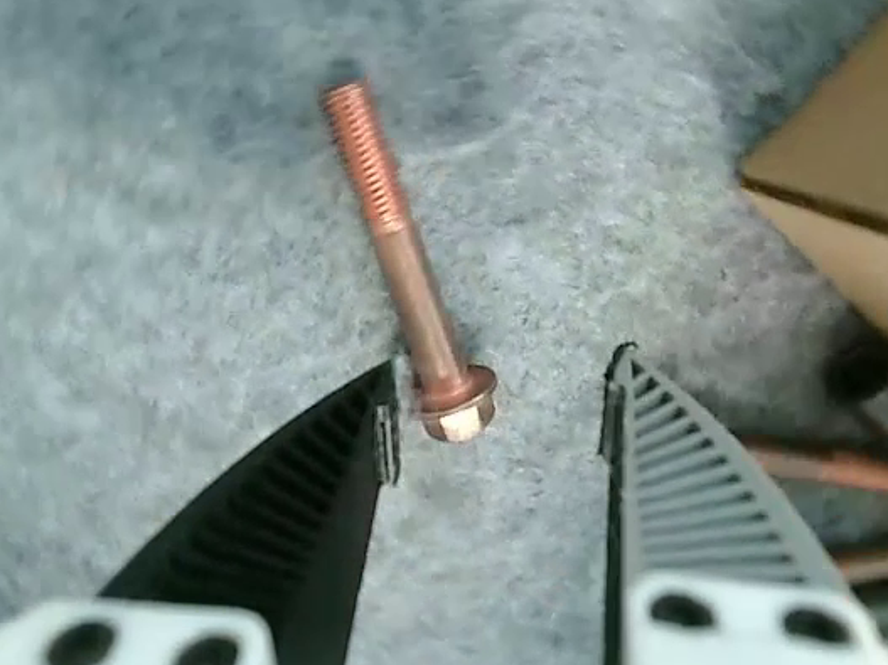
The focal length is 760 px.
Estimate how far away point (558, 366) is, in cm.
17.7
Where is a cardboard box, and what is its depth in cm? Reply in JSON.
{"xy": [846, 179], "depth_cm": 14.3}
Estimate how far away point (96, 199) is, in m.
0.153
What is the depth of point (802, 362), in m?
0.186
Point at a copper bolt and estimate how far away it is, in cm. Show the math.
Pixel: (454, 389)
Edge pixels: (357, 77), (471, 438)
Apparent size = sqrt((471 - 357)**2 + (438 - 77)**2) = 379 px
Real size ~ 8.2 cm
Distance = focal length * real size / apparent size = 760 * 8.2 / 379 = 16.4 cm
